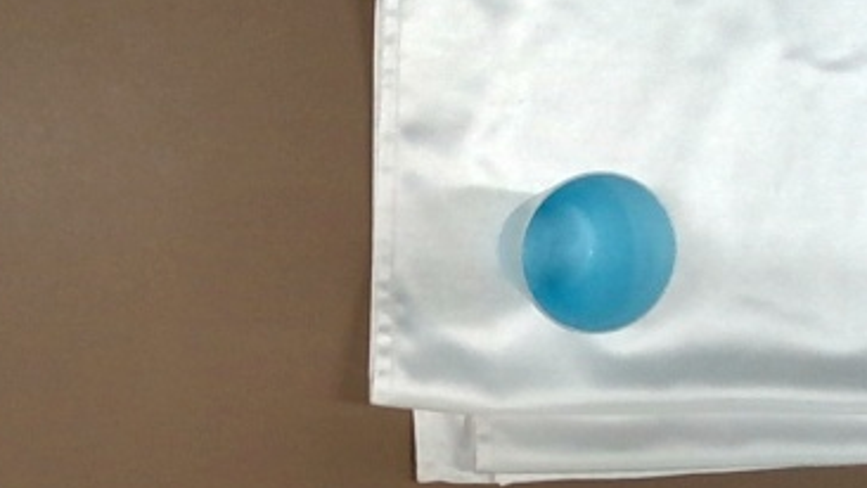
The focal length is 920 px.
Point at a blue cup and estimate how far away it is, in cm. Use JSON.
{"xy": [598, 242], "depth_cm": 43.6}
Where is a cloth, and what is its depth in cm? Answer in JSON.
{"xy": [771, 13], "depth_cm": 49.5}
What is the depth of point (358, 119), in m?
0.503
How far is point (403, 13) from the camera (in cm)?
48.7
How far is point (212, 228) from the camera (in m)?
0.510
